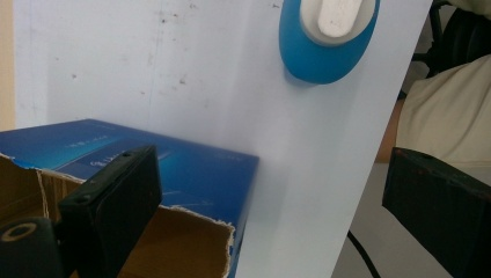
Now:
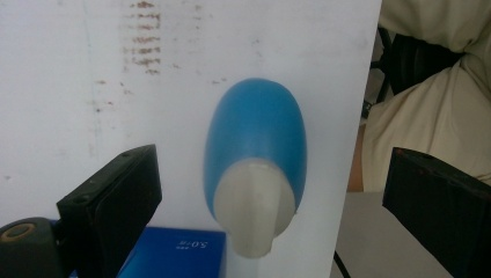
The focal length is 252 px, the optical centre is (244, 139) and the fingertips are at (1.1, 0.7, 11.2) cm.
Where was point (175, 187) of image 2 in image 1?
[221, 104]
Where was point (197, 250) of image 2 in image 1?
[232, 162]
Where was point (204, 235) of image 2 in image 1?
[240, 155]
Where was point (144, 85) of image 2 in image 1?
[209, 1]
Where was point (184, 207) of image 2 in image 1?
[225, 127]
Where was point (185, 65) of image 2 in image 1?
out of view
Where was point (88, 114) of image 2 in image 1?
[154, 23]
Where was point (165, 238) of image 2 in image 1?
[202, 149]
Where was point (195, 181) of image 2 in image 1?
[239, 102]
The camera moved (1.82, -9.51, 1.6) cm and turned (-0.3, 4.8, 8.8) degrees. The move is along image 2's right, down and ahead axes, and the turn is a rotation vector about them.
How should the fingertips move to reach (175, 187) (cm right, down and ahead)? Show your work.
Same point in image 1: (221, 104)
Lens distortion: small
With the camera's turn undone = (221, 104) rotated by (0.3, -4.8, -8.8) degrees = (194, 108)
Shift in y = 108 - 187 = -79 px
Pixels from centre = 108 - 139 = -31 px
Depth = (focal length * move down - pixels from centre * move ahead) / shift = (252 * (-9.51) - (-31) * 1.6) / (-79) = (-2396.52 - (-49.6)) / (-79) = -2346.92 / (-79) = 29.7 cm
Right of the camera = (x - centre x) * depth / focal length = (175 - 244) * 29.7 / 252 = -8.1 cm
Down from the camera = (y - centre y) * depth / focal length = (187 - 139) * 29.7 / 252 = 5.7 cm
Offset = (right, down, depth) - fingertips = (-8.1, 5.7, 29.7) - (1.1, 0.7, 11.2) = (-9.2, 5.0, 18.5) cm
Between the fingers? no
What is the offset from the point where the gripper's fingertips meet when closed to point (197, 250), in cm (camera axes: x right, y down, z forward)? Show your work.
Same point in image 1: (232, 162)
Lens distortion: small
With the camera's turn undone = (232, 162) rotated by (0.3, -4.8, -8.8) degrees = (214, 164)
Shift in y = 164 - 250 = -86 px
Pixels from centre = 164 - 139 = 25 px
Depth = (focal length * move down - pixels from centre * move ahead) / shift = (252 * (-9.51) - 25 * 1.6) / (-86) = (-2396.52 - 40) / (-86) = -2436.52 / (-86) = 28.3 cm
Right of the camera ≈ -5.3 cm
Down from the camera ≈ 12.7 cm
Offset = (right, down, depth) - fingertips = (-5.3, 12.7, 28.3) - (1.1, 0.7, 11.2) = (-6.4, 12.0, 17.1) cm
Between the fingers? no
